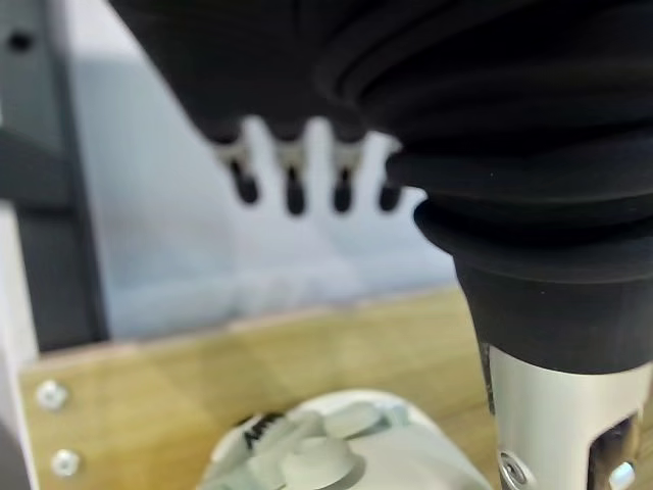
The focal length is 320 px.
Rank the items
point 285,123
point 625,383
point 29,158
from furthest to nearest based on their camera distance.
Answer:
point 29,158 → point 285,123 → point 625,383

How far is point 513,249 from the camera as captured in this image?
0.198 feet

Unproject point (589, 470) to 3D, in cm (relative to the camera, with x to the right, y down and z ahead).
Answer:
(6.9, 5.6, 8.6)

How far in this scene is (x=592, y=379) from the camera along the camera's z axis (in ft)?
0.23

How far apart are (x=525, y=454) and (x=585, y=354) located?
39 mm

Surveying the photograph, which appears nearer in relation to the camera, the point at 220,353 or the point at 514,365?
the point at 514,365

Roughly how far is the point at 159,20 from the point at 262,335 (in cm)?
15.2

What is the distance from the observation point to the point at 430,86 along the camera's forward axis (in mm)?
57

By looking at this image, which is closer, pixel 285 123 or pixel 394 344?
pixel 285 123

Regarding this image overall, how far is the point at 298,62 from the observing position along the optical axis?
0.231 feet

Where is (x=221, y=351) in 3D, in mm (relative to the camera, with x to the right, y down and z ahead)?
(-61, 49, 176)

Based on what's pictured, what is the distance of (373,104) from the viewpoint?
67 millimetres

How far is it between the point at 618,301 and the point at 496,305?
0.87 inches

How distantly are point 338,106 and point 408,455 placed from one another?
13.2 cm

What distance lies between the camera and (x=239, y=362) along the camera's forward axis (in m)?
0.18

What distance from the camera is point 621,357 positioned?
0.224 feet

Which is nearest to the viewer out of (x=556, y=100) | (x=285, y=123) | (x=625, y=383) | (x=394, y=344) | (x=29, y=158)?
(x=556, y=100)

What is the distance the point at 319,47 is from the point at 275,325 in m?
0.15

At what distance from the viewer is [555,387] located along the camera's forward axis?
0.08 meters

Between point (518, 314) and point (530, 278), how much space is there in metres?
0.02

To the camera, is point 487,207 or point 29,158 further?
point 29,158

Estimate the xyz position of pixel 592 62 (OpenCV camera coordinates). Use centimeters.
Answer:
(3.6, -2.8, 4.4)

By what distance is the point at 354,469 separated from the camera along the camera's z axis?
11.7cm
